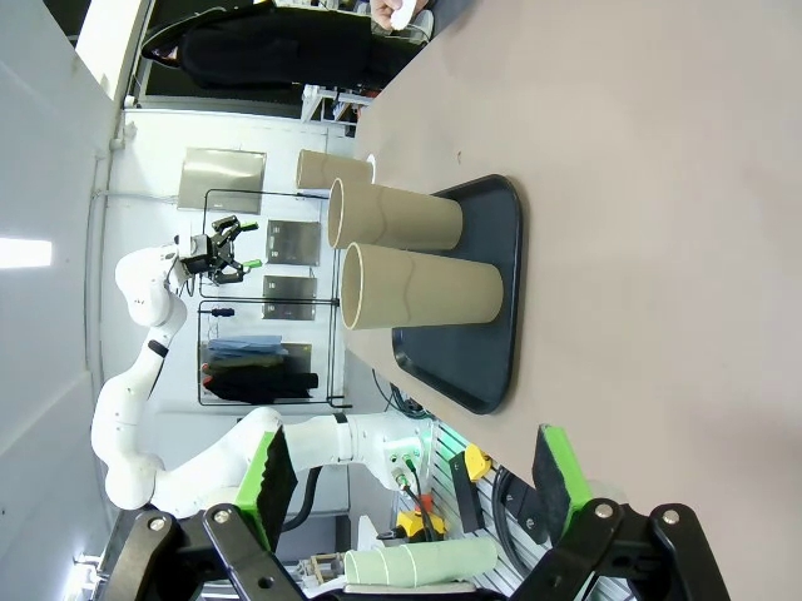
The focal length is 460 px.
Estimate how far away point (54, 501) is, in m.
2.535
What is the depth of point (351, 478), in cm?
490.2
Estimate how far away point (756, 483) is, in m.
0.200
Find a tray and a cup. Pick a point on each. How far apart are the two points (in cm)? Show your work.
Tray: pixel (464, 362), depth ≈ 54.8 cm
Cup: pixel (369, 213), depth ≈ 50.4 cm
Offset in the image plane ≈ 20.6 cm
Depth offset = 54.8 - 50.4 = 4.4 cm
Distance = sqrt(offset in the image plane^2 + depth offset^2) = sqrt(20.6^2 + 4.4^2) = 21.1 cm
